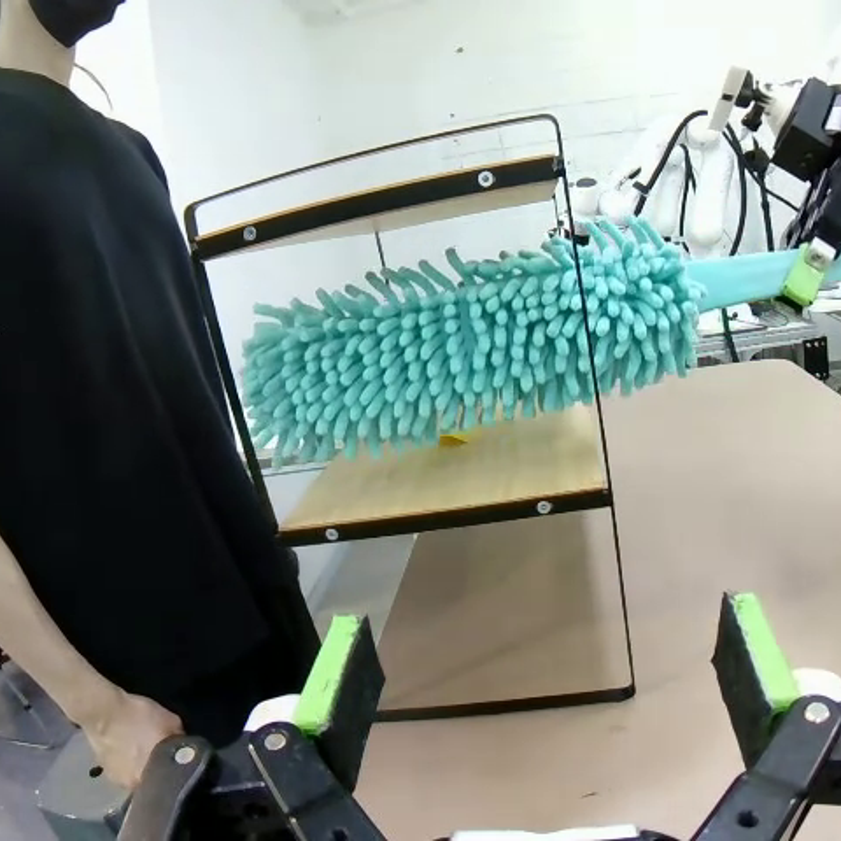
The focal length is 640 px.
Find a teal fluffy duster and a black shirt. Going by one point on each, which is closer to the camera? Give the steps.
Teal fluffy duster: pixel (403, 360), depth ≈ 35.2 cm
Black shirt: pixel (77, 372), depth ≈ 42.6 cm
Comparison: 35.2 < 42.6
Answer: teal fluffy duster
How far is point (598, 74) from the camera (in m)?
3.032
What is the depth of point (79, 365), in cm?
42.7
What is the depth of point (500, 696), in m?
0.423
